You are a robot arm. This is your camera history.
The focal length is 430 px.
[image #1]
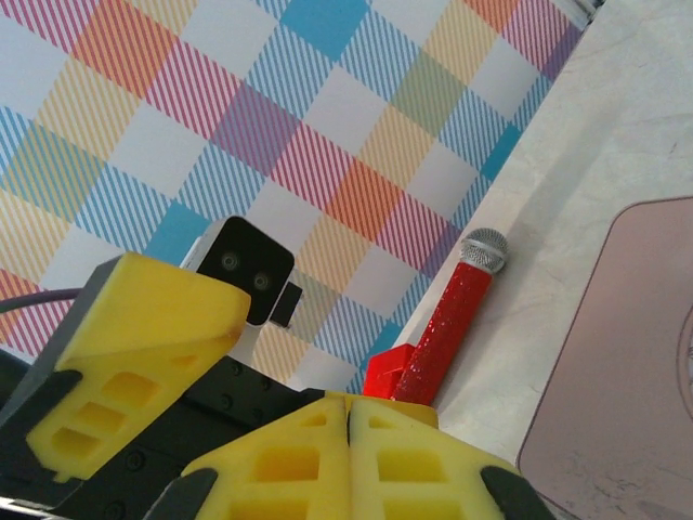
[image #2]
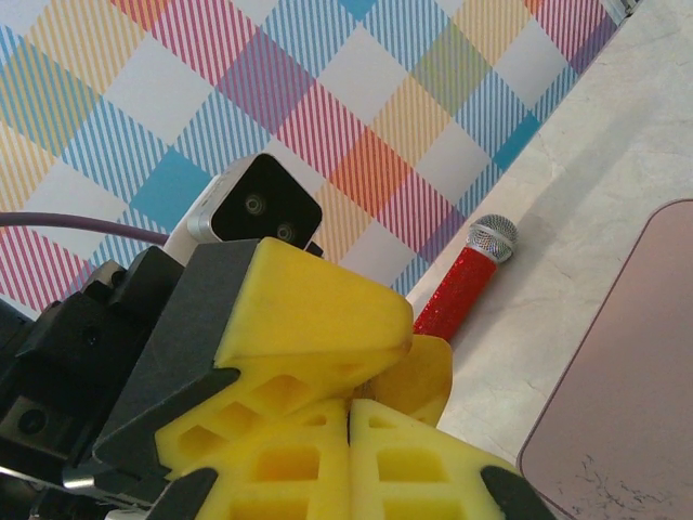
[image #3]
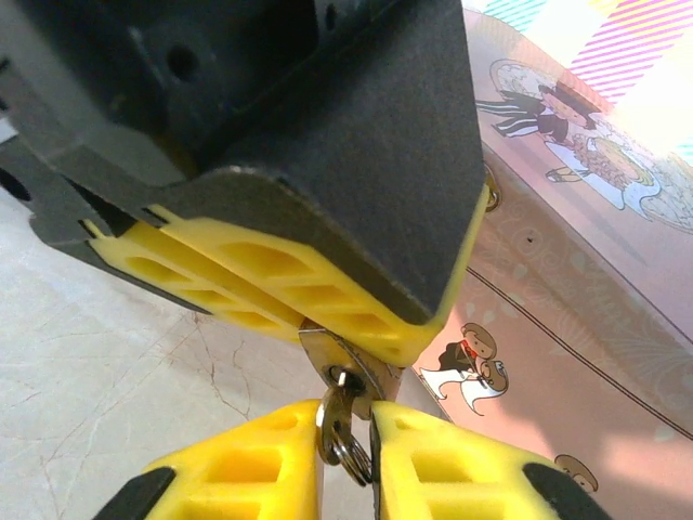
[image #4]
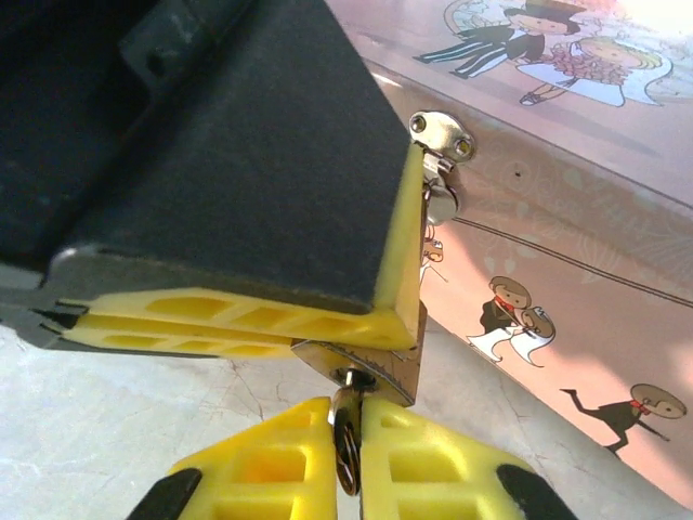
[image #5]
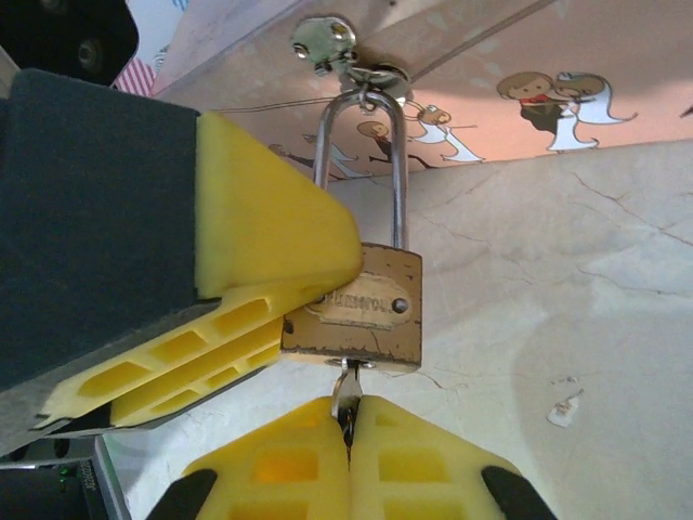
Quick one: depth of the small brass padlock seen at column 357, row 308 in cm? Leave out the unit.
8.5

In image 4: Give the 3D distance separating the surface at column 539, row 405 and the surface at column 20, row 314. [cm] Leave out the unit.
16.1

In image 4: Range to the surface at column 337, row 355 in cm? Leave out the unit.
8.5

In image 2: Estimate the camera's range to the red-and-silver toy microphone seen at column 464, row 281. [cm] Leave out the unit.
42.4

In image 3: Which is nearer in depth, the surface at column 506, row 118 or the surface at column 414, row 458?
surface at column 414, row 458

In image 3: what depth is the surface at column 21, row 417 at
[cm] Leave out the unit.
11.9

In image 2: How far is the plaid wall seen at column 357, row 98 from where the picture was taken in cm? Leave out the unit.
54.4

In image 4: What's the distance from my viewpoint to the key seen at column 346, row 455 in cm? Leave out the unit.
7.3

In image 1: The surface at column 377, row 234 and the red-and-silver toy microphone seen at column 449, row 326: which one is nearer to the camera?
red-and-silver toy microphone seen at column 449, row 326

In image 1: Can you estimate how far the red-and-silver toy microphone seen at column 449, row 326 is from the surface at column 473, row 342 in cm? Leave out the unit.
2.9

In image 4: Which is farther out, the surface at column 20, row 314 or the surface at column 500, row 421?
surface at column 500, row 421

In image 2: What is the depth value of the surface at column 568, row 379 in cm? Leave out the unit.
22.2

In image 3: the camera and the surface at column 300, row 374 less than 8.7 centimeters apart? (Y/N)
N

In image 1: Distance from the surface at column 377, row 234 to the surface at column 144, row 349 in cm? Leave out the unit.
53.8

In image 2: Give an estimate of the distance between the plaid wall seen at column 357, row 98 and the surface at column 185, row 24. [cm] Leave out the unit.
21.6

